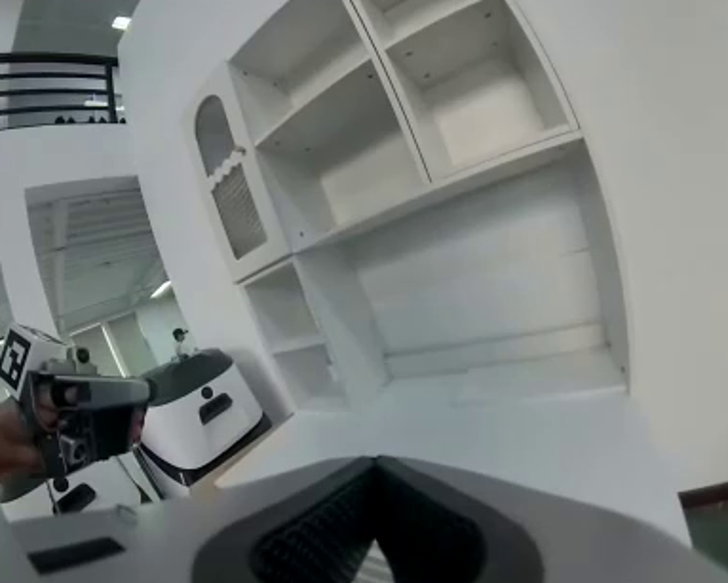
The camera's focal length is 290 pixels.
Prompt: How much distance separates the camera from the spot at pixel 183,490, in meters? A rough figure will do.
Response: 0.88m

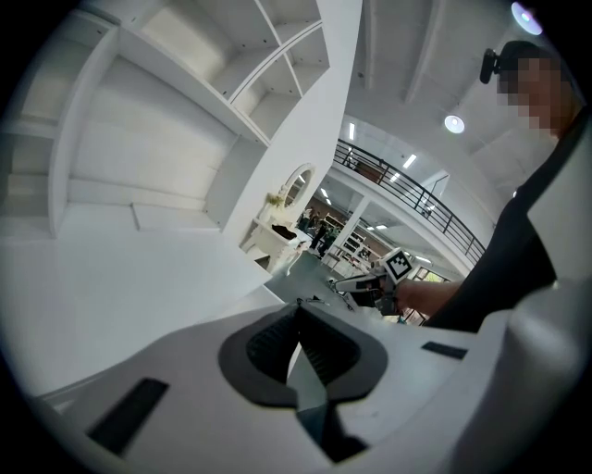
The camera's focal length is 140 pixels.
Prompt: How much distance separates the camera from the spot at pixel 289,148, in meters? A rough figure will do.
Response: 1.11m

